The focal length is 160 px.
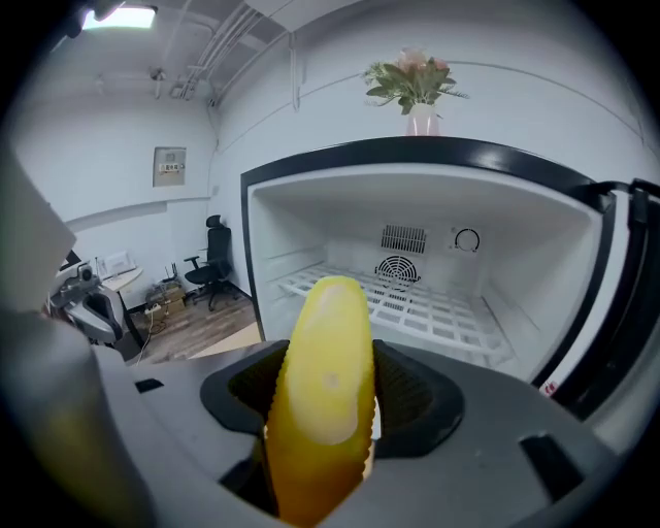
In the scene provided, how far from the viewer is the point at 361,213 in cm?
32.9

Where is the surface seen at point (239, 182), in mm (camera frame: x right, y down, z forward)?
(-1031, -920, 1493)

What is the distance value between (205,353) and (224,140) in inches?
99.38

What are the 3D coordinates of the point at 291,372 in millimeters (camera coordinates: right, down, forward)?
(-20, 56, 69)

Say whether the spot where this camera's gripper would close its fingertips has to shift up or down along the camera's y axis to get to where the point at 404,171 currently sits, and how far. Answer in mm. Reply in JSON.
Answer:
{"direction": "up", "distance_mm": 119}

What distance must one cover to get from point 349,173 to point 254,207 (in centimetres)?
15.6

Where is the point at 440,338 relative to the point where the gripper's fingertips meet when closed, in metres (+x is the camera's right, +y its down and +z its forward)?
(0.128, 0.030, 0.035)

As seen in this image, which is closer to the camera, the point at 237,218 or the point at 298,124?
the point at 298,124

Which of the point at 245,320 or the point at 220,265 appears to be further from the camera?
the point at 220,265

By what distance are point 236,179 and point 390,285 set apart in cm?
199.9

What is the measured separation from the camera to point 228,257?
2088 mm

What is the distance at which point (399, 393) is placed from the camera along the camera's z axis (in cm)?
5.5

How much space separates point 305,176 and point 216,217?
2385mm

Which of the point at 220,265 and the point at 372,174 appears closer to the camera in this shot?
the point at 372,174

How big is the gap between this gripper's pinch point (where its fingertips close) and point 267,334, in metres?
0.23

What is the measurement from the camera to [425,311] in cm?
19.8

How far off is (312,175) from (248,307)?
214.8cm

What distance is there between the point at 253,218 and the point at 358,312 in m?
0.20

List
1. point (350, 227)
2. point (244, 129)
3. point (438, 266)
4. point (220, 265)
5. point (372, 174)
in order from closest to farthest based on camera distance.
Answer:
point (372, 174), point (438, 266), point (350, 227), point (244, 129), point (220, 265)

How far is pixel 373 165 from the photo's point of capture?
4.14 inches

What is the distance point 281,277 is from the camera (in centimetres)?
27.9

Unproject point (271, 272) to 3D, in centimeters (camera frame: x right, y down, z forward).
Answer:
(-10.3, 1.6, 25.9)

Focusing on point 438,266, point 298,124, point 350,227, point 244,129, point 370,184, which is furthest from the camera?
point 244,129

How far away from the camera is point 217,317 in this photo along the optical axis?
1.61 metres

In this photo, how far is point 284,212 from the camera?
25.1 centimetres

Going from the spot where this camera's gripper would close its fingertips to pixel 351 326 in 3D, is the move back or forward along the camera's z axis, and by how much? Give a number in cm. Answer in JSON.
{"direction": "back", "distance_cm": 2.0}

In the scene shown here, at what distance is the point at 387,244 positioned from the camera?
1.039 ft
